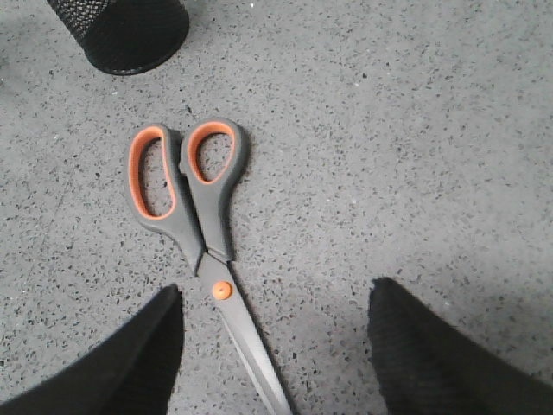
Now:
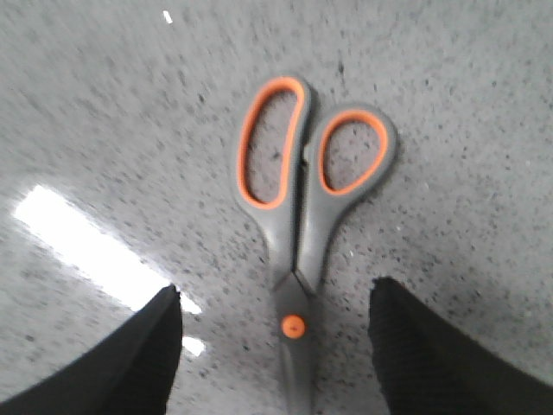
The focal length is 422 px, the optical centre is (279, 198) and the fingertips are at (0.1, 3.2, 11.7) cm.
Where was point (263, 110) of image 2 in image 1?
[144, 160]
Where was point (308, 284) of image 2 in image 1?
[222, 255]
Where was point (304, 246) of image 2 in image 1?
[206, 229]
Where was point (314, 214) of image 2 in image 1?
[202, 202]
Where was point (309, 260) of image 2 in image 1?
[215, 238]
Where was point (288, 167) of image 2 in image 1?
[170, 180]
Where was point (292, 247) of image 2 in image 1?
[197, 234]
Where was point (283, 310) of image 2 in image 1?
[210, 284]
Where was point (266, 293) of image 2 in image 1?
[196, 281]
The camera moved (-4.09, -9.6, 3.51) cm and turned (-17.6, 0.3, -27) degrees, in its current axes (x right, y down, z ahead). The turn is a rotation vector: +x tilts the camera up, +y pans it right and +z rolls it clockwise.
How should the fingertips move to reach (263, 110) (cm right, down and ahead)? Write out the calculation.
Same point in image 1: (144, 160)
Lens distortion: small
With the camera's turn undone = (144, 160) rotated by (17.6, -0.3, 27) degrees = (195, -41)
Disparity in y = -41 - 110 = -151 px
Pixels from centre = -41 - 198 = -239 px
Depth = (focal length · move down - pixels from centre · move ahead) / disparity = (422 · (-9.6) - (-239) · 3.51) / (-151) = (-4051.2 - (-838.89)) / (-151) = -3212.31 / (-151) = 21.3 cm
Right of the camera = (x - centre x) · depth / focal length = (263 - 279) · 21.3 / 422 = -0.8 cm
Down from the camera = (y - centre y) · depth / focal length = (110 - 198) · 21.3 / 422 = -4.4 cm
From the fingertips = (right, down, depth) - fingertips = (-0.8, -4.4, 21.3) - (0.1, 3.2, 11.7) = (-0.9, -7.6, 9.6) cm
If I closed now, would that point be between the fingertips? no
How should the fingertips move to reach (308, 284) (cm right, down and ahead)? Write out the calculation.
Same point in image 1: (222, 255)
Lens distortion: small
With the camera's turn undone = (222, 255) rotated by (17.6, -0.3, 27) degrees = (229, 96)
Disparity in y = 96 - 284 = -188 px
Pixels from centre = 96 - 198 = -102 px
Depth = (focal length · move down - pixels from centre · move ahead) / disparity = (422 · (-9.6) - (-102) · 3.51) / (-188) = (-4051.2 - (-358.02)) / (-188) = -3693.18 / (-188) = 19.6 cm
Right of the camera = (x - centre x) · depth / focal length = (308 - 279) · 19.6 / 422 = 1.3 cm
Down from the camera = (y - centre y) · depth / focal length = (284 - 198) · 19.6 / 422 = 4.0 cm
From the fingertips = (right, down, depth) - fingertips = (1.3, 4.0, 19.6) - (0.1, 3.2, 11.7) = (1.2, 0.8, 7.9) cm
If I closed now, would that point be between the fingertips? no
